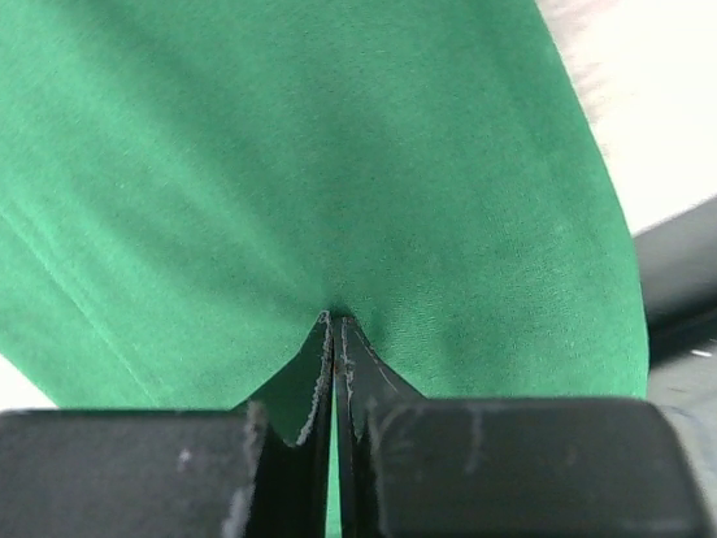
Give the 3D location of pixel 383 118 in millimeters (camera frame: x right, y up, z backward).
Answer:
(6, 35, -118)

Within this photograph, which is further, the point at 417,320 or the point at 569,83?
the point at 417,320

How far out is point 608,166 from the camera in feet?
0.39

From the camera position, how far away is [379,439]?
3.6 centimetres

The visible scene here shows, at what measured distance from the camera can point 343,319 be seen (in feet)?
0.46

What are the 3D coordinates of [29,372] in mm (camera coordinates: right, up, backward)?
(-122, -38, -185)

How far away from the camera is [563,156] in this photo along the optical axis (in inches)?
4.55

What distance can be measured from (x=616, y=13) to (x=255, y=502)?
4.48 inches

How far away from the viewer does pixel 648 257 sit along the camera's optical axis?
0.411 feet

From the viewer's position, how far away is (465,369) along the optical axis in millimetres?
147

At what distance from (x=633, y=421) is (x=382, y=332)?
0.11 m

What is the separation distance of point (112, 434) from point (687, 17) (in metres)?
0.12

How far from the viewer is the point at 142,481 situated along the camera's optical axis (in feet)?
0.10

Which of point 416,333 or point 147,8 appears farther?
point 416,333

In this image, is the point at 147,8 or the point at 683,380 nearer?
the point at 147,8

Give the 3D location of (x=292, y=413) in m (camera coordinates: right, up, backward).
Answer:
(-0.010, -0.022, -0.079)

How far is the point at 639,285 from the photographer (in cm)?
12.7

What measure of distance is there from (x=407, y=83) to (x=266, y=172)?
0.04m

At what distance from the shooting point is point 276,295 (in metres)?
0.14

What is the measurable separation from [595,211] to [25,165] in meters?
0.15

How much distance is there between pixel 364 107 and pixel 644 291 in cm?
8.5
